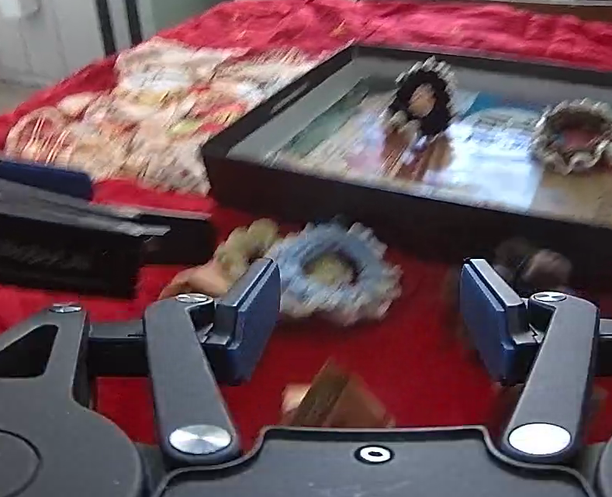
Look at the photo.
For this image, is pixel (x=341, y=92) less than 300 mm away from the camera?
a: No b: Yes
a
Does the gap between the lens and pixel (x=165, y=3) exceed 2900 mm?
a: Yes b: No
b
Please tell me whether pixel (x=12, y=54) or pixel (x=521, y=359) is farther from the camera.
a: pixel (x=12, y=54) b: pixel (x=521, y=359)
a
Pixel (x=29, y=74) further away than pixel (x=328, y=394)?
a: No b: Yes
b
